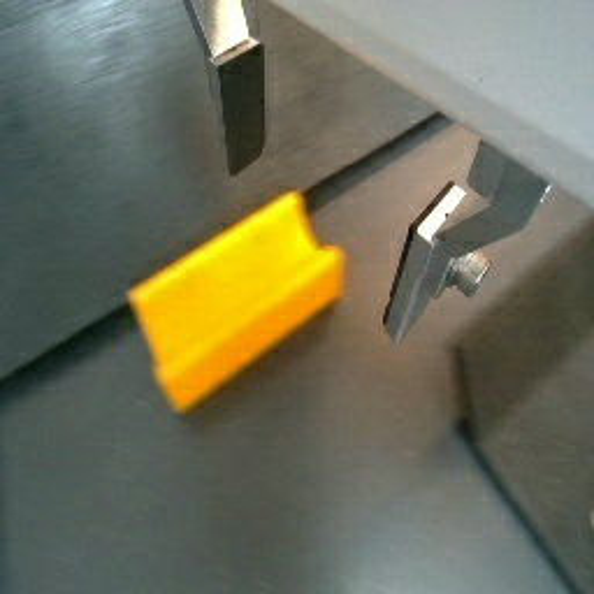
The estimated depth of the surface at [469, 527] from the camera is 6.1 inches.
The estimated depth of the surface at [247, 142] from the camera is 6.6 inches.
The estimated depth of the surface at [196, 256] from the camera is 7.6 inches.
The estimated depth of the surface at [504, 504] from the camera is 6.3 inches.
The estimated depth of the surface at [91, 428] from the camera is 7.2 inches.
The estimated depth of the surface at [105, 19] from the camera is 7.6 inches.
